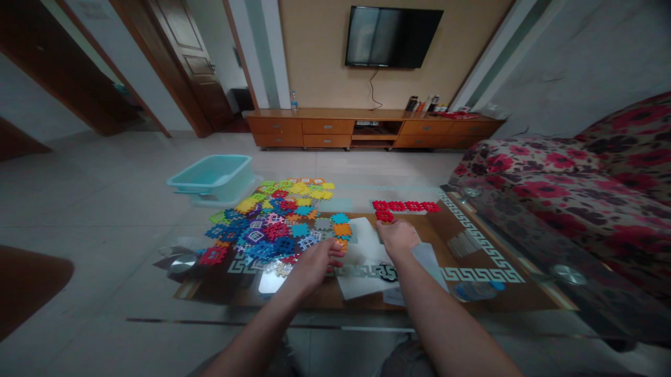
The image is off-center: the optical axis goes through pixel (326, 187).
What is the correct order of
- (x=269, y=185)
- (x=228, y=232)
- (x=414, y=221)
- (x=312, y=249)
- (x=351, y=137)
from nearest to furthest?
1. (x=312, y=249)
2. (x=228, y=232)
3. (x=269, y=185)
4. (x=414, y=221)
5. (x=351, y=137)

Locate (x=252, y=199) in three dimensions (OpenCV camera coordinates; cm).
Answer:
(-26.1, 5.5, 57.2)

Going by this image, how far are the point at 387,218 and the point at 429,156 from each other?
5.963ft

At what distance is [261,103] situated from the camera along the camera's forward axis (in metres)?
1.757

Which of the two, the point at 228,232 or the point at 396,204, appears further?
the point at 396,204

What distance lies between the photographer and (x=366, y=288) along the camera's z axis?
518mm

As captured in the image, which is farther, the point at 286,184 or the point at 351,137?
the point at 351,137

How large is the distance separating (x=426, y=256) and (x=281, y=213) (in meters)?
0.708

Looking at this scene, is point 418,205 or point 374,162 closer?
point 418,205

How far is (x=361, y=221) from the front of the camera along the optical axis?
2.448 ft

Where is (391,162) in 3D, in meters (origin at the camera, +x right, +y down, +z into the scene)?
(0.694, -0.358, 1.750)

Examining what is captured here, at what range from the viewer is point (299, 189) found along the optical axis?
63.8 centimetres

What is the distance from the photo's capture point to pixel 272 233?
0.463 meters

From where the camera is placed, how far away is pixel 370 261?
0.584 metres

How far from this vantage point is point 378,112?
6.150 ft

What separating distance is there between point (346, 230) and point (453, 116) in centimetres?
207.3

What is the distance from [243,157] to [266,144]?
4.326 feet

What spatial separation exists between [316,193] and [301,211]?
0.410 ft

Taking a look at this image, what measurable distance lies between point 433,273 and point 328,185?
2.208ft

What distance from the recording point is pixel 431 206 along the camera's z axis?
584mm

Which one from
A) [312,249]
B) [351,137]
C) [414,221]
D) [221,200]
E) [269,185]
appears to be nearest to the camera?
[312,249]

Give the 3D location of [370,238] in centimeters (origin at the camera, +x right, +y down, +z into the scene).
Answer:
(17.7, 27.3, 66.4)

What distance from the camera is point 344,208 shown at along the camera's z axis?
568 millimetres
